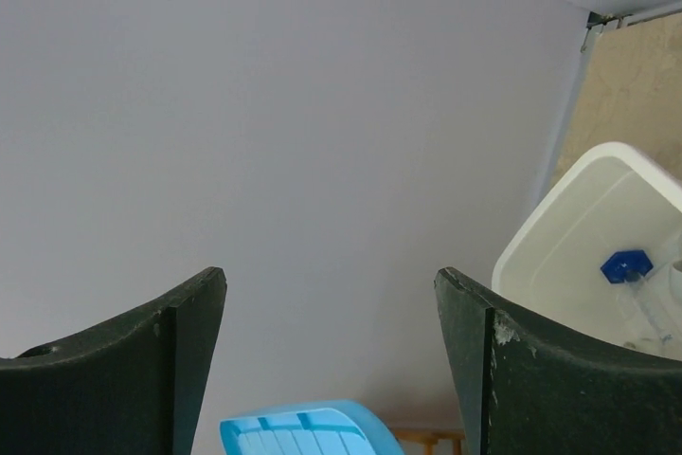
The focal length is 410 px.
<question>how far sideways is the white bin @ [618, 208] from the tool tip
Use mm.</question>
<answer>right: 317mm</answer>
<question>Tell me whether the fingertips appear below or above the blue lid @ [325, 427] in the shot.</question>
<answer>above</answer>
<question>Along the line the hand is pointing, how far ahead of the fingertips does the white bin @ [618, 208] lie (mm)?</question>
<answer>221mm</answer>
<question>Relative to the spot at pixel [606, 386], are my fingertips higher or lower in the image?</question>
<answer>higher</answer>
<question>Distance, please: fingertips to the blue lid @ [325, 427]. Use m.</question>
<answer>0.198m</answer>
